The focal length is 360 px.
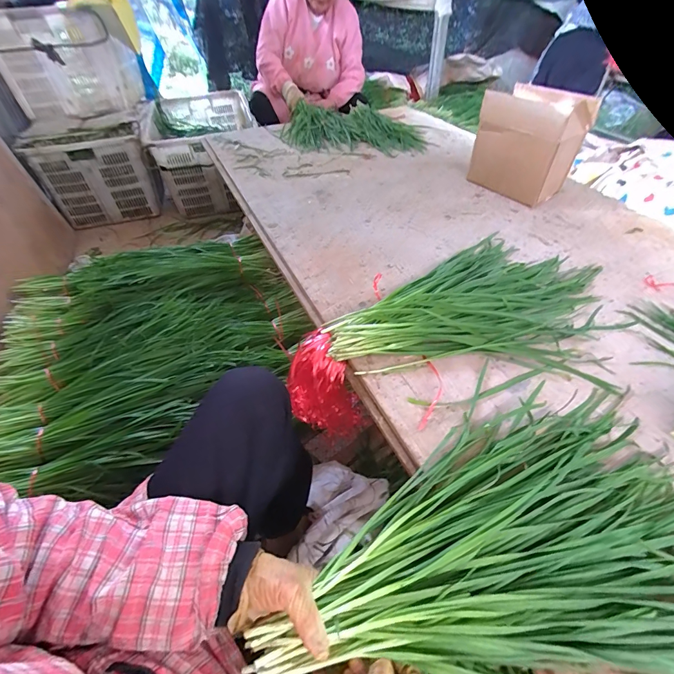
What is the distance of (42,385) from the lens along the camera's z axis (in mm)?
783

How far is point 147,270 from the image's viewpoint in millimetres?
911

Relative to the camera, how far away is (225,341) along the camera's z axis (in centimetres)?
86.1

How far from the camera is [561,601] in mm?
341

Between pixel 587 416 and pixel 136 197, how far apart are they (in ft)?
5.921

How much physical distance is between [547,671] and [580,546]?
4.50 inches

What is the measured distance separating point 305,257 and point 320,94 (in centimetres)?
130.0

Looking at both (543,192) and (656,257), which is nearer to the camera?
(656,257)

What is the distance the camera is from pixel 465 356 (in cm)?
58.3

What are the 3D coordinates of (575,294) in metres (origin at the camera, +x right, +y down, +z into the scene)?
(0.457, -0.081, 0.692)

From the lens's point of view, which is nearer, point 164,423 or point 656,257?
point 164,423

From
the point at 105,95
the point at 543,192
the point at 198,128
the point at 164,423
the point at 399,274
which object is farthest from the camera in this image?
the point at 198,128

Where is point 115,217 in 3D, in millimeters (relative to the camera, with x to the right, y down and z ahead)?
(-1002, -539, 1631)

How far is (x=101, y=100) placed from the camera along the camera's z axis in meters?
1.619

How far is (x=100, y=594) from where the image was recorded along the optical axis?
29.2 cm

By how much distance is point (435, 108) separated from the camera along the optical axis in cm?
212.0

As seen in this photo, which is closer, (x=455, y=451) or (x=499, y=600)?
(x=499, y=600)

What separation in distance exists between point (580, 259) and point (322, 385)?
24.75 inches

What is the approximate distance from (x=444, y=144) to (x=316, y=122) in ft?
1.595

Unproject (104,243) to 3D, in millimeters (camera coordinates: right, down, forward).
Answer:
(-1022, -412, 1590)

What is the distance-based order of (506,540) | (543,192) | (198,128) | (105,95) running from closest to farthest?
1. (506,540)
2. (543,192)
3. (105,95)
4. (198,128)

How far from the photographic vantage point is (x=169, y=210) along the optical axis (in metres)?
1.695

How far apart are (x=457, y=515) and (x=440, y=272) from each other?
17.89 inches
